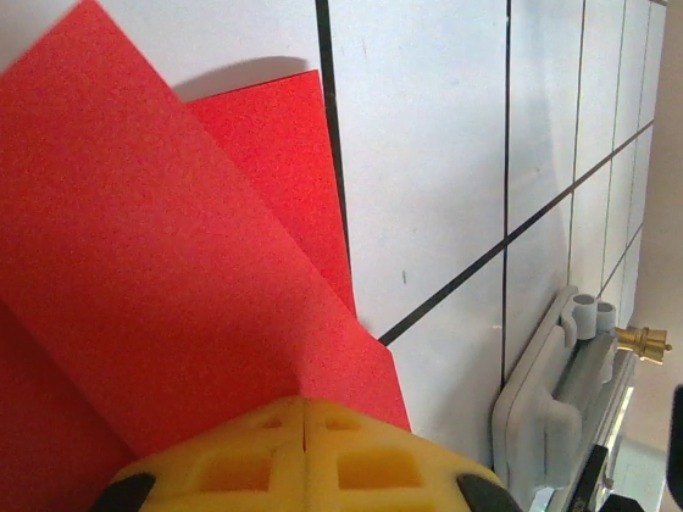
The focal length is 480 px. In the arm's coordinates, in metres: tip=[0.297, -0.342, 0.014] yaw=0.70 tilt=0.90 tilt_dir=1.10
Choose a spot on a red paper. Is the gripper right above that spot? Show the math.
Red paper: pixel (270, 126)
Going straight down, the gripper lands at: (282, 416)
Offset right in the picture ≈ -0.004 m
Offset up in the picture ≈ 0.056 m
Picture right, in the arm's axes = (cos(yaw), sin(yaw)) = (cos(0.70), sin(0.70)) = (0.765, 0.644)
Picture up, in the arm's axes = (-sin(yaw), cos(yaw)) = (-0.644, 0.765)
Move = offset right × picture right + offset up × picture up = -0.004 × (0.765, 0.644) + 0.056 × (-0.644, 0.765) = (-0.039, 0.040) m
Goal = tip + move = (0.297, -0.342) + (-0.039, 0.040) = (0.258, -0.302) m
Length of the move = √((-0.039)² + 0.040²) = 0.056 m
Lined up (within 0.02 m)? 0.056 ≥ 0.02, so no
